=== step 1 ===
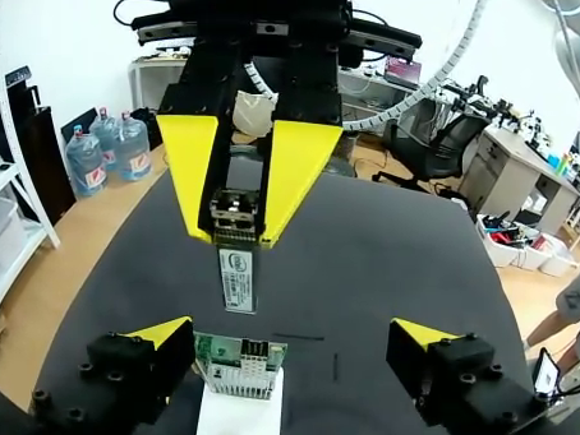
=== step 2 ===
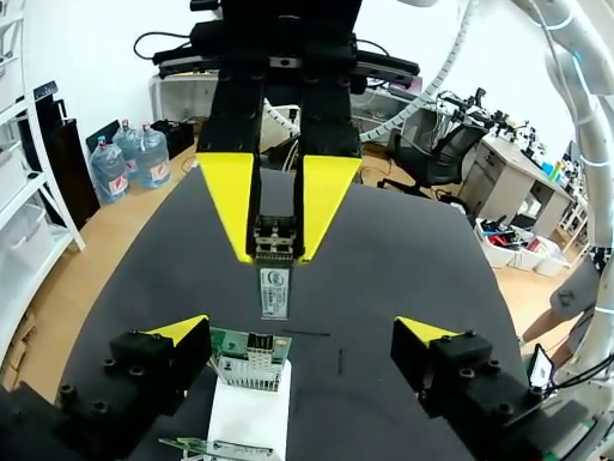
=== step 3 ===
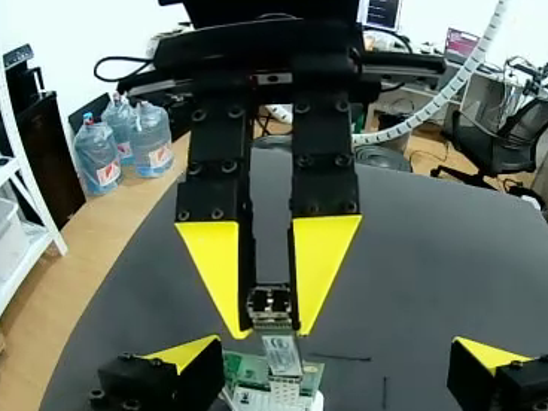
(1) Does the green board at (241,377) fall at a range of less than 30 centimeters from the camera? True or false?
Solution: True
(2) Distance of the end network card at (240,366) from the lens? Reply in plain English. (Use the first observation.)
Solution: The depth of the end network card at (240,366) is 15.7 centimeters.
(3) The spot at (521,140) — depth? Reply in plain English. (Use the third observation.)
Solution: The depth of the spot at (521,140) is 128.6 centimeters.
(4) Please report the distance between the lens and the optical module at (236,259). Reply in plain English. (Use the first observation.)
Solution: The optical module at (236,259) sits 8.8 centimeters from the camera.
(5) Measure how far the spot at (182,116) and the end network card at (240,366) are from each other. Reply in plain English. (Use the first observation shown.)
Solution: The spot at (182,116) and the end network card at (240,366) are 15.4 centimeters apart.
